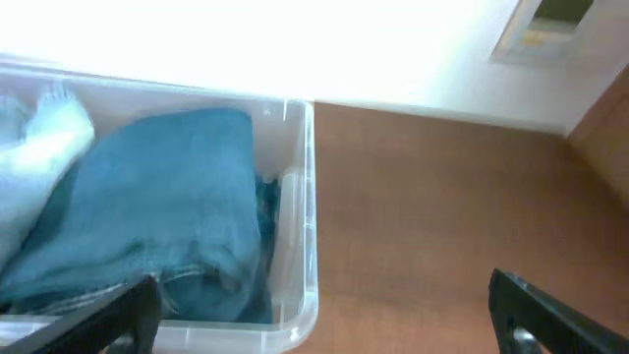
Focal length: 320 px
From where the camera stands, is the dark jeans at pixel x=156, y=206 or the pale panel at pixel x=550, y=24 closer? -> It's the dark jeans.
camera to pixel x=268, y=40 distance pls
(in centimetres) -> Somewhere near 58.0 cm.
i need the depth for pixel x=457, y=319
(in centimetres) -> Around 34.4 cm.
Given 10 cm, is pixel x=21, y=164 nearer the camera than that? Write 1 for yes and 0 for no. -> 0
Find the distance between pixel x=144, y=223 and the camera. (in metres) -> Close to 0.227 m.
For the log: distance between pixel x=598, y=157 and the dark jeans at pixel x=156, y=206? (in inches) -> approx 29.2 in
